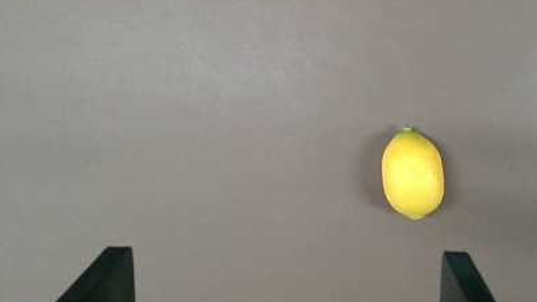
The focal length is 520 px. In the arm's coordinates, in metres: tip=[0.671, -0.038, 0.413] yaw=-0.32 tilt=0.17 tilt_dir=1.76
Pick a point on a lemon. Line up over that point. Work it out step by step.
Lemon: pixel (412, 158)
Where the gripper would land: (346, 160)
Offset right in the image ≈ 0.069 m
Offset up in the image ≈ 0.006 m
Image right, in the arm's axes = (cos(yaw), sin(yaw)) = (cos(-0.32), sin(-0.32)) = (0.949, -0.315)
Image up, in the arm's axes = (-sin(yaw), cos(yaw)) = (0.315, 0.949)
Move = offset right × image right + offset up × image up = 0.069 × (0.949, -0.315) + 0.006 × (0.315, 0.949) = (0.067, -0.016) m
New position = tip + move = (0.671, -0.038) + (0.067, -0.016) = (0.738, -0.054) m
Length of the move = √(0.067² + (-0.016)²) = 0.069 m
Already lined up (within 0.02 m)? 0.069 ≥ 0.02, so no
